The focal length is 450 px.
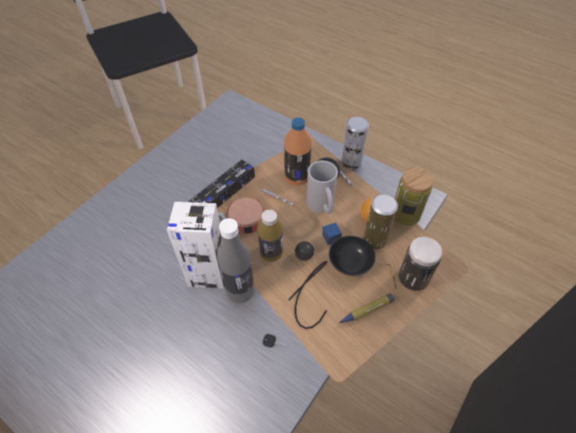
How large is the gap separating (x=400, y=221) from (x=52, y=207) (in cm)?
176.4

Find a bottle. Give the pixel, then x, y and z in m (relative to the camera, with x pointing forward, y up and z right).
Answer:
[270,236], at (0.903, -0.041, -0.035)

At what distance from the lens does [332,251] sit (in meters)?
0.969

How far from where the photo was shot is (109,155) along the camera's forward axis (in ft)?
7.641

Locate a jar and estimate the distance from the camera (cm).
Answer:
(420, 263), 85.4 cm

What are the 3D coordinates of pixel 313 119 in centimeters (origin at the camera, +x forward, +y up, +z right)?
(249.9, 54.4, 14.3)

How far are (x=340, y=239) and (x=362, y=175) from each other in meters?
0.227

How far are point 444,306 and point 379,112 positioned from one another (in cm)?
119.2

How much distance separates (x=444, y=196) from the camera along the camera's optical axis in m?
1.087

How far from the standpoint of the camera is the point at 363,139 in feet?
3.479

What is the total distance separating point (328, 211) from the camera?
1.002 m

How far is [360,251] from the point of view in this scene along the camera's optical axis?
98.4 centimetres

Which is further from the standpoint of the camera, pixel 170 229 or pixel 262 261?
pixel 262 261

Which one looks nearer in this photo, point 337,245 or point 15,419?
point 15,419

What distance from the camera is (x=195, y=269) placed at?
880 mm

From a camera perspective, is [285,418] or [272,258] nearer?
[285,418]

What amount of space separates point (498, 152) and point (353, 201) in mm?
1606

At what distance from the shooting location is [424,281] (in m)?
0.900

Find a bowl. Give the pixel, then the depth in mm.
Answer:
[351, 255], 982 mm

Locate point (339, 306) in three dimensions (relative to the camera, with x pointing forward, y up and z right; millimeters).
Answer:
(915, -183, 105)
